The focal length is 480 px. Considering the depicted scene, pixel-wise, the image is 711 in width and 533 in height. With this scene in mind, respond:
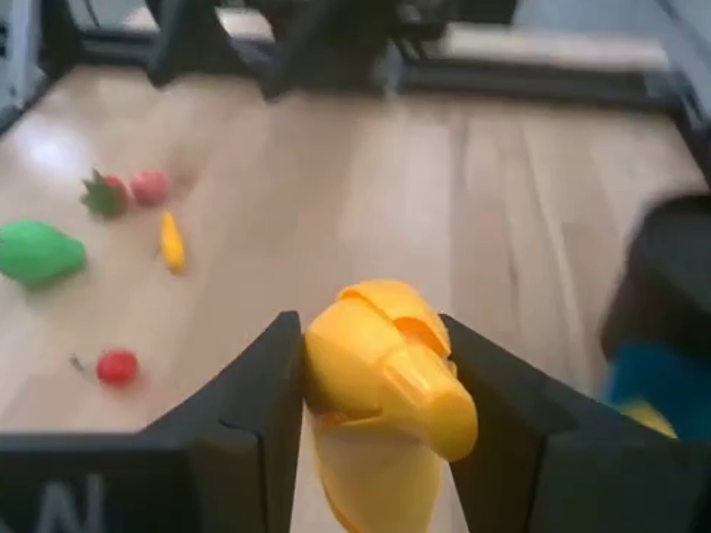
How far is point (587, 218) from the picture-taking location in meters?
0.451

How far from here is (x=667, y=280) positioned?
0.269 m

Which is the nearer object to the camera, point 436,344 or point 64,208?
point 436,344

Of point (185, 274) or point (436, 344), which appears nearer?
point (436, 344)

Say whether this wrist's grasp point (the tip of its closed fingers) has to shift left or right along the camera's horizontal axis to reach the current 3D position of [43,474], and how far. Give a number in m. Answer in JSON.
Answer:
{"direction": "left", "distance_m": 0.023}

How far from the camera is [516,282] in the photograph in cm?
39.4

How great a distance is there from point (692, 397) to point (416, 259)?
19.7 centimetres

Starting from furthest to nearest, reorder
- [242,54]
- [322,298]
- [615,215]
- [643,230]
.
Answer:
1. [242,54]
2. [615,215]
3. [322,298]
4. [643,230]

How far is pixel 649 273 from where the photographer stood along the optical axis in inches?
10.98

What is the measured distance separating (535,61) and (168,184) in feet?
1.575

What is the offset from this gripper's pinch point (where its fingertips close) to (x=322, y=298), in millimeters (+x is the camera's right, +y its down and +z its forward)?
(-27, 7, 259)

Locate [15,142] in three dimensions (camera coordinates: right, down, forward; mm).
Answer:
(-362, -132, 474)

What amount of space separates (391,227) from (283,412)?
359mm

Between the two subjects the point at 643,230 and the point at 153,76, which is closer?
the point at 153,76

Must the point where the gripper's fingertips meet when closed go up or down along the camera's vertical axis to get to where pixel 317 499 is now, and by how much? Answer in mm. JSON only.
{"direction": "down", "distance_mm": 115}

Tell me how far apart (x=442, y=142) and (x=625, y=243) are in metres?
0.198

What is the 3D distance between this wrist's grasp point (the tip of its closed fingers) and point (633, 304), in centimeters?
25.3

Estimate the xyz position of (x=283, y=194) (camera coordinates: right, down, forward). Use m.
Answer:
(-0.068, -0.067, 0.444)

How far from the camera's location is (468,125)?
0.544 meters

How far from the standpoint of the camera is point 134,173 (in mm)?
451

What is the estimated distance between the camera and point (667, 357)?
0.910 feet

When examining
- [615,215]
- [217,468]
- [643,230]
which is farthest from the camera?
[615,215]

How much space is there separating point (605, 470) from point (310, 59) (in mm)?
202

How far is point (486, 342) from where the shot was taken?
0.091 metres

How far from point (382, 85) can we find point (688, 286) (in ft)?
1.312

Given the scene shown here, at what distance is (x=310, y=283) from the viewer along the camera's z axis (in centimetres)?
37.8

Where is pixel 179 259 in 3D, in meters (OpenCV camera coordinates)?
(-0.139, -0.005, 0.369)
